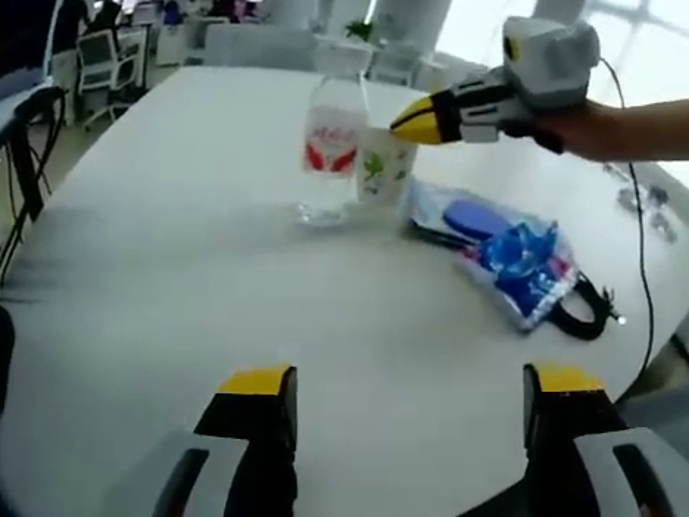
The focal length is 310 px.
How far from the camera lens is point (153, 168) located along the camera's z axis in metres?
0.348

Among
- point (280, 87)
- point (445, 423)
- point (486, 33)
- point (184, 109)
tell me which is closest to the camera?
point (445, 423)

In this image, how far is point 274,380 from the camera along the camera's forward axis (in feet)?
0.321

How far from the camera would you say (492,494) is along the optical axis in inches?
5.62

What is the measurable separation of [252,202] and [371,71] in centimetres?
310.4

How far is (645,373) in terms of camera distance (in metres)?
0.219

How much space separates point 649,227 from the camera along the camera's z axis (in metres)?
0.624

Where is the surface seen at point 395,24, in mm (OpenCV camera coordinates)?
(722, -4123, 4360)

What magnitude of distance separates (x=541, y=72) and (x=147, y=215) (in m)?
0.384

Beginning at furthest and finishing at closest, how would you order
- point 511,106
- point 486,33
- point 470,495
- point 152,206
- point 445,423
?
point 486,33 → point 152,206 → point 511,106 → point 445,423 → point 470,495

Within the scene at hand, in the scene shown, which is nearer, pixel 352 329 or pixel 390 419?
pixel 390 419

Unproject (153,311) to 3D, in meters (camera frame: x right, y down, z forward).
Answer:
(-0.149, 0.042, 0.207)

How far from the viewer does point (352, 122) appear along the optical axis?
24.9cm

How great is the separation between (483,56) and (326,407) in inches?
157.84

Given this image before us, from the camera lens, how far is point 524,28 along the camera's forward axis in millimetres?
156

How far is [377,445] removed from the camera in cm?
16.9

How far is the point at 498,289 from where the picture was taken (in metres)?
0.260

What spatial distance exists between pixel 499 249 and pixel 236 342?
0.269 meters

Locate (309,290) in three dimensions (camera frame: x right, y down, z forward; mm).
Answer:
(-29, 27, 256)

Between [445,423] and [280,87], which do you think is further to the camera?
[280,87]

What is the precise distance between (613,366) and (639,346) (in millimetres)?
85

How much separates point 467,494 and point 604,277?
398 millimetres

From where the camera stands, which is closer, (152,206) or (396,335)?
(396,335)
